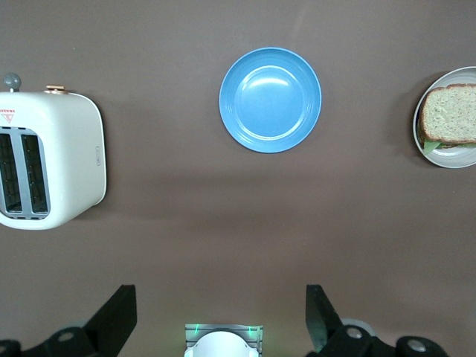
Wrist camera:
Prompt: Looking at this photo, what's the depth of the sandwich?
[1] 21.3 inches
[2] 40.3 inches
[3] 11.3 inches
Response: 1

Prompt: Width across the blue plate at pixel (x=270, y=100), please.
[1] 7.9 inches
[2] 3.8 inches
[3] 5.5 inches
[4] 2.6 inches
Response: 1

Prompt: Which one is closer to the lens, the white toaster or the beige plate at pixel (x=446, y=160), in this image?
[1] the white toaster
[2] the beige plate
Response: 1

